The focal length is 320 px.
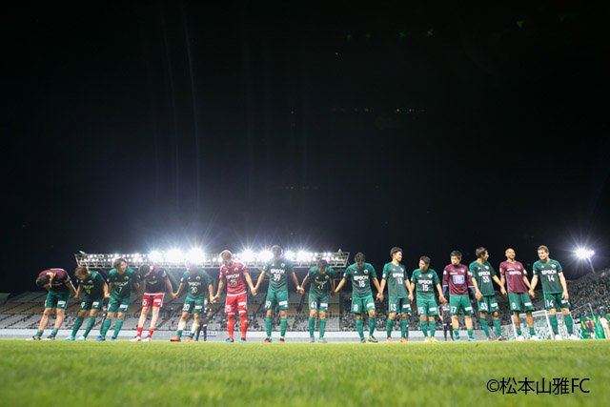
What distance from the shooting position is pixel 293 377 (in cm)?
239

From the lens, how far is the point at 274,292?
31.6 feet

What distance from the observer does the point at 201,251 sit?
3400cm

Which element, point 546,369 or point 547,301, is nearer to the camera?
point 546,369

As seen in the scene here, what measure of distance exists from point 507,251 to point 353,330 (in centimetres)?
2330

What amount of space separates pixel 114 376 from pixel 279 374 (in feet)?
3.95

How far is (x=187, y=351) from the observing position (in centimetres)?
475

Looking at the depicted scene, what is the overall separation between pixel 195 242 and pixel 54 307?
24646 millimetres

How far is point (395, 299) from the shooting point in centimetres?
1016

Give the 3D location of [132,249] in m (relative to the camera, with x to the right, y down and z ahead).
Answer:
(-19.83, 5.24, 36.81)

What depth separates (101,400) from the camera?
1.60 m

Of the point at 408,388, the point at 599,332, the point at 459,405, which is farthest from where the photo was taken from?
the point at 599,332

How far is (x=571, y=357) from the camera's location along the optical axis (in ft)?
10.8

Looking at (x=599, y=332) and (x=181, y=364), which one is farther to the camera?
(x=599, y=332)

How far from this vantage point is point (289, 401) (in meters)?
1.67

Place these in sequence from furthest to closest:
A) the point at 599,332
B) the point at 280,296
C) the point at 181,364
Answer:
the point at 599,332 > the point at 280,296 > the point at 181,364

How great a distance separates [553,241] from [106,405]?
1546 inches

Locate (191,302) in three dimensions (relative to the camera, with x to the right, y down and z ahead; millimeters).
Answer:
(-3508, 3053, 9891)

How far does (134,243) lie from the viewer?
36.3 metres

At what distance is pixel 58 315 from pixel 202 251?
79.3 ft

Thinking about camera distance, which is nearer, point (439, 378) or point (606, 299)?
point (439, 378)

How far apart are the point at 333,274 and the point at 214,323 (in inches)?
1114

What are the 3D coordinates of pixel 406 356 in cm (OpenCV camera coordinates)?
(121, 183, 384)
